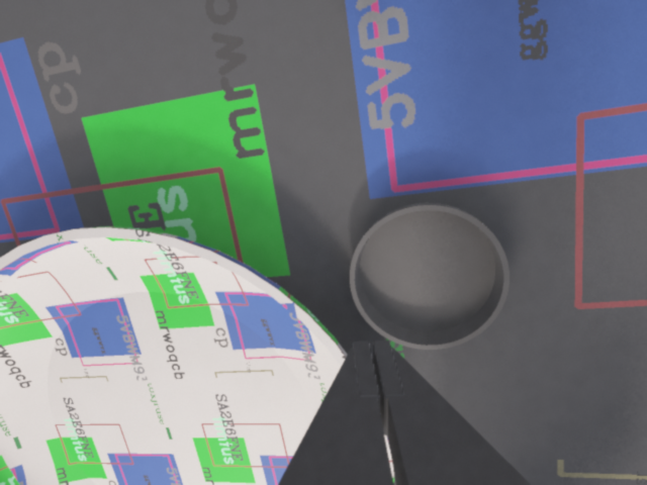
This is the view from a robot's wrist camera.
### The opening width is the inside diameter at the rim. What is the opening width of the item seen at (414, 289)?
6 cm.

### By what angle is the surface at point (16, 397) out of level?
21 degrees.

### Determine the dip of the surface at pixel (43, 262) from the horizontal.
40 degrees.

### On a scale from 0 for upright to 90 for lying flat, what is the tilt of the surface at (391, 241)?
90 degrees.

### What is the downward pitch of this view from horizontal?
70 degrees.

